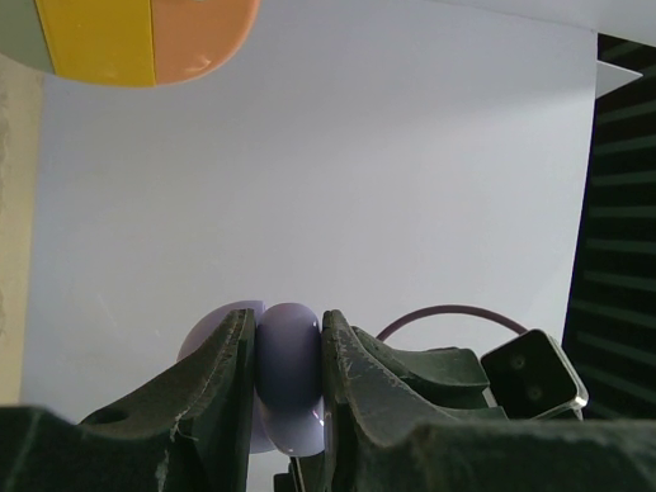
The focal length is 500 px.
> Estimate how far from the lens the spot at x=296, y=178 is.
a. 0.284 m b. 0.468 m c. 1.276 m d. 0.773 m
d
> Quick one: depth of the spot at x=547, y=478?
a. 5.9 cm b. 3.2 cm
b
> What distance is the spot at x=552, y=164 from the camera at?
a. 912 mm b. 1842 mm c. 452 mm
a
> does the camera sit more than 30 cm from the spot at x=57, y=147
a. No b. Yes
b
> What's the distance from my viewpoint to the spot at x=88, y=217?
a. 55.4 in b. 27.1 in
b
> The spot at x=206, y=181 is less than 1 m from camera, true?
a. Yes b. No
a
